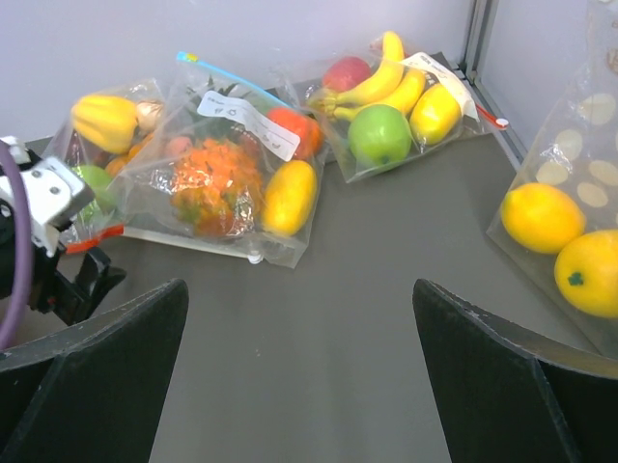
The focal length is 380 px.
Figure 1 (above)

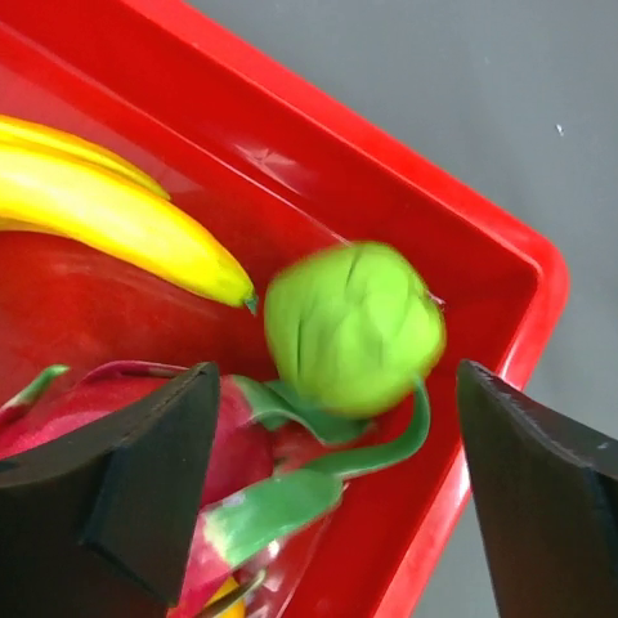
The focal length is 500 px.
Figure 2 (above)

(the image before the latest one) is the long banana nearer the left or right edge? right
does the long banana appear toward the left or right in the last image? left
